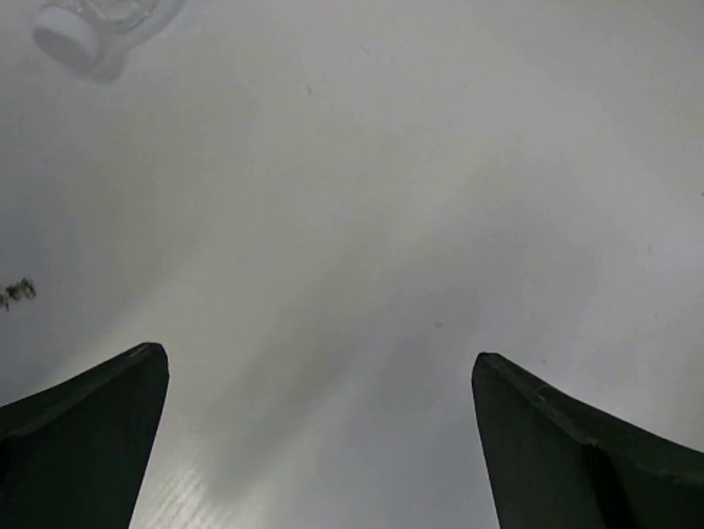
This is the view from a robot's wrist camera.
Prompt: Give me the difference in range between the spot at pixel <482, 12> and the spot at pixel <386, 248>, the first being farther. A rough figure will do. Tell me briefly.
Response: 61 mm behind.

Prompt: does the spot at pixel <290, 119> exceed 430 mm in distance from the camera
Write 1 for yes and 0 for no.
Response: 0

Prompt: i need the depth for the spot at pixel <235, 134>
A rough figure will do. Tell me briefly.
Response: I'd estimate 331 mm.

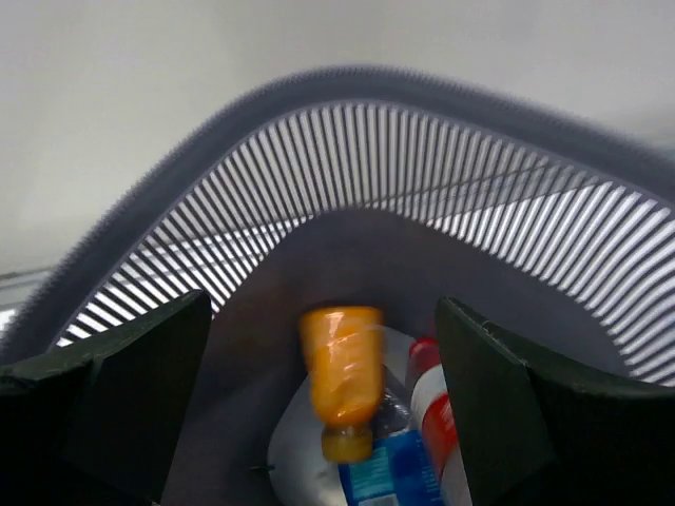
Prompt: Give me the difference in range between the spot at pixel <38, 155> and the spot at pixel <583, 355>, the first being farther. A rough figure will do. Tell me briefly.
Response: 156 mm behind.

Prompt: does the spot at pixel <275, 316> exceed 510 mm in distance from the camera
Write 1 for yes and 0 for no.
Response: 0

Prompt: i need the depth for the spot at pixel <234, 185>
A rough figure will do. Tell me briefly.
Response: I'd estimate 217 mm.

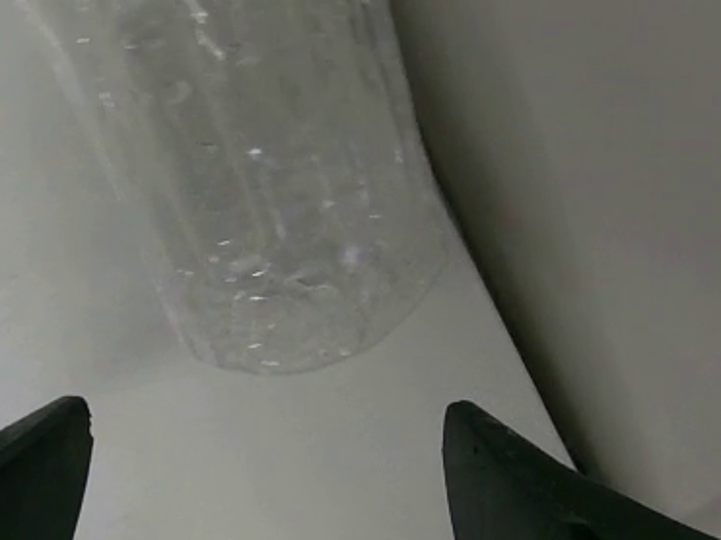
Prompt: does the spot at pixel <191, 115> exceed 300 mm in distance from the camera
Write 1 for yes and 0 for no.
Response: 0

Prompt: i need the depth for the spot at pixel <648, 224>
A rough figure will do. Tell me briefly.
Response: I'd estimate 238 mm.

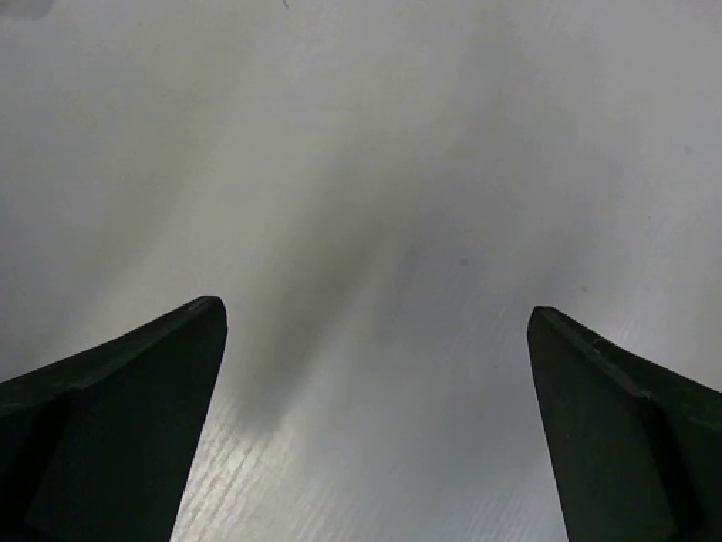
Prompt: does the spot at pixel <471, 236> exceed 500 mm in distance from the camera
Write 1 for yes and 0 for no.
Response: 0

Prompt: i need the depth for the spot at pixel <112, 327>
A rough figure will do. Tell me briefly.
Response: I'd estimate 254 mm.

